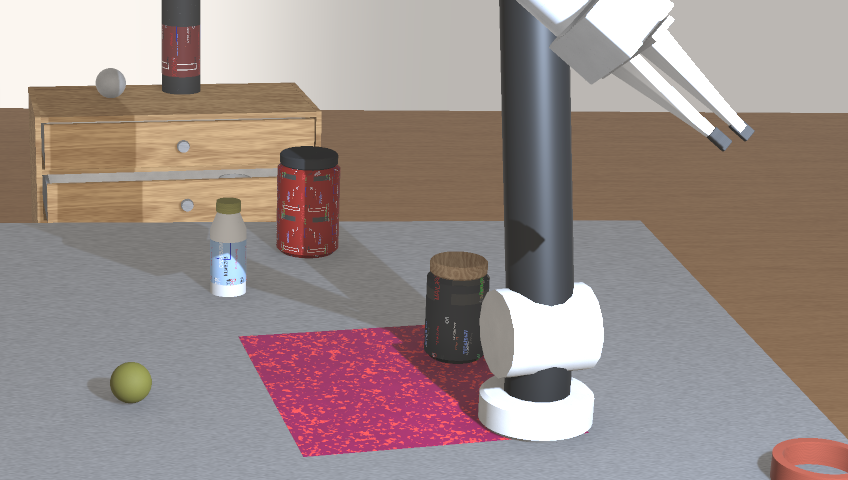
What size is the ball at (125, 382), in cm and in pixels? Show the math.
Actual size ≈ 4.1 cm
Opposite edges: (110, 382), (151, 382)
Size in the image = 151 - 110 = 41 px
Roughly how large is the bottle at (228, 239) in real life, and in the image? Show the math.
Actual size ≈ 12.3 cm
Opposite edges: (228, 197), (228, 296)
Size in the image = 296 - 197 = 99 px
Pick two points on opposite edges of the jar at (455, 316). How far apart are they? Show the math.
Actual size ≈ 12.5 cm
Opposite edges: (452, 363), (460, 251)
Size in the image = √((460 - 452)² + (363 - 251)²) = 112 px
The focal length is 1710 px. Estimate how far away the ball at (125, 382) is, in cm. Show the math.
Depth = focal length · actual size / size in the image = 1710 · 4.1 / 41 = 171.0 cm
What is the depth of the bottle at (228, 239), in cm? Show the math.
Depth = focal length · actual size / size in the image = 1710 · 12.3 / 99 = 212.5 cm
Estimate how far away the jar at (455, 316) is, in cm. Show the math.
Depth = focal length · actual size / size in the image = 1710 · 12.5 / 112 = 190.8 cm
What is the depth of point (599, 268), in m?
2.272
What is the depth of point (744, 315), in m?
4.342
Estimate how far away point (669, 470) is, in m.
1.660
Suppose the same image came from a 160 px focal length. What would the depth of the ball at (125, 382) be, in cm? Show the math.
Depth = focal length · actual size / size in the image = 160 · 4.1 / 41 = 16.0 cm
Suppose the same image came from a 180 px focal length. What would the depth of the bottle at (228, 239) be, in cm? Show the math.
Depth = focal length · actual size / size in the image = 180 · 12.3 / 99 = 22.4 cm
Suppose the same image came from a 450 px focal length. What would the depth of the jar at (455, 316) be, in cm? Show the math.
Depth = focal length · actual size / size in the image = 450 · 12.5 / 112 = 50.2 cm
